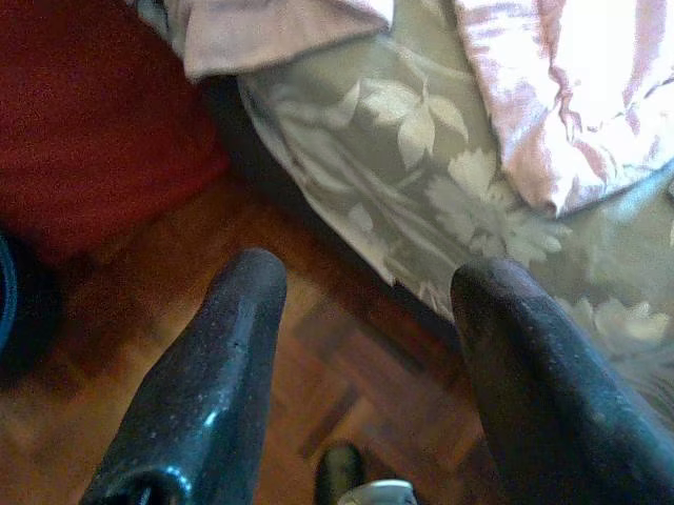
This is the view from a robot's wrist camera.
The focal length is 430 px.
[request] Estimate depth: the surface at 245,77. Tell me briefly.
[reply] 0.409 m, roughly.
[request] Estimate depth: the surface at 622,217. Tell me briefly.
[reply] 0.286 m, roughly.
[request] Estimate depth: the surface at 186,28. Tell me briefly.
[reply] 0.317 m, roughly.
[request] Estimate depth: the surface at 376,173. Tell me briefly.
[reply] 0.370 m, roughly.
[request] Estimate depth: the surface at 303,18. Tell me briefly.
[reply] 0.307 m, roughly.
[request] Estimate depth: the surface at 606,278. Tell me briefly.
[reply] 0.299 m, roughly.
